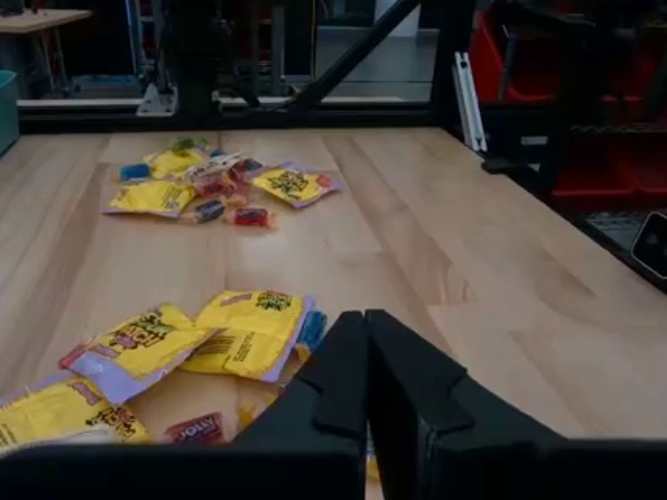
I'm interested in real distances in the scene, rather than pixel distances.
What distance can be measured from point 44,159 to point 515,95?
4.740ft

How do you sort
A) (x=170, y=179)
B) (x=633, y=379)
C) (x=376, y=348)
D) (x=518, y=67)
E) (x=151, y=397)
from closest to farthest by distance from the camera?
(x=376, y=348) < (x=151, y=397) < (x=633, y=379) < (x=170, y=179) < (x=518, y=67)

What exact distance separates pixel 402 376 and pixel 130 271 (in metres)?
0.351

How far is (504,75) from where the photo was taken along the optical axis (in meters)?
1.602

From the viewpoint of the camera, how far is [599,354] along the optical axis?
0.334 metres

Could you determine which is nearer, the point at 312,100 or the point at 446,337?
the point at 446,337

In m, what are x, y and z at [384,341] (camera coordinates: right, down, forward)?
(0.009, 0.016, 0.088)

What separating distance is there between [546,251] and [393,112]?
1.278ft

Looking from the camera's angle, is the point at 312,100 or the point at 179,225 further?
the point at 312,100

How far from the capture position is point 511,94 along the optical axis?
1627mm

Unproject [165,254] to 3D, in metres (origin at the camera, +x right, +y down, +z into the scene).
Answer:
(-0.138, 0.004, 0.410)

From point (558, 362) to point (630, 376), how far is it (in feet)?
0.138

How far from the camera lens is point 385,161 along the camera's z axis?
0.630 meters

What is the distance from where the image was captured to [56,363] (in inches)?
11.60

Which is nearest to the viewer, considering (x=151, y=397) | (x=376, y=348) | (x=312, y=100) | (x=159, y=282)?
(x=376, y=348)

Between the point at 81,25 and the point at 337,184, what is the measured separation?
347.0 cm

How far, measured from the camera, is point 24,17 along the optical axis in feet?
8.246

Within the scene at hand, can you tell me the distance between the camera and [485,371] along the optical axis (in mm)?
314

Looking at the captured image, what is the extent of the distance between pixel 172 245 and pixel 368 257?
0.166 metres

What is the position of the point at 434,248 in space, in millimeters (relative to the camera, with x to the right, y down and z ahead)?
(87, -1, 445)

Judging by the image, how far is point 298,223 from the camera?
1.546 ft

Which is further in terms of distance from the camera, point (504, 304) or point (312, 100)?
point (312, 100)

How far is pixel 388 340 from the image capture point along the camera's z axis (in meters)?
0.088
